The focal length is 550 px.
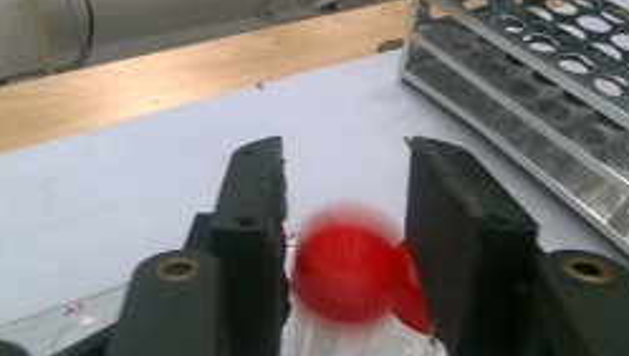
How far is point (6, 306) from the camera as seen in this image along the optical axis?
237mm

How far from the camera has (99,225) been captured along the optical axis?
276 mm

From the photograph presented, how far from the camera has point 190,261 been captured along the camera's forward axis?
0.073 metres

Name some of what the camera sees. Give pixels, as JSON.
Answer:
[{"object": "red-capped clear tube", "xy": [342, 276]}]

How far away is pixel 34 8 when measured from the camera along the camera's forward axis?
1406 mm

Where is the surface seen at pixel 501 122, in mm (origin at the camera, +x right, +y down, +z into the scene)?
(112, -34, 336)

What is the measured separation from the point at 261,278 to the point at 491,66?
0.966 feet

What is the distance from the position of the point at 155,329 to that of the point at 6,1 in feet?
7.059

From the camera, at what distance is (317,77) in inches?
15.46

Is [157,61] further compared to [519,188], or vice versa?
[157,61]

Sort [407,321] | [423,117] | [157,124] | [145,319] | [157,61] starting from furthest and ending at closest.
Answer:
[157,61] → [423,117] → [157,124] → [407,321] → [145,319]

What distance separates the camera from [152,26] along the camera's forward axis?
5.823 feet

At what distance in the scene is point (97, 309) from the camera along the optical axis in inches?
9.46

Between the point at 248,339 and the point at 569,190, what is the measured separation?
26.5 cm

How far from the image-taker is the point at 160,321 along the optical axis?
0.201 feet

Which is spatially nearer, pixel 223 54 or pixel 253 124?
pixel 253 124

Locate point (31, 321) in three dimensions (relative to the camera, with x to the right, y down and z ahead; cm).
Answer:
(-12.3, 6.3, 23.2)

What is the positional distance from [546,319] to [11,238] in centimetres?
26.5
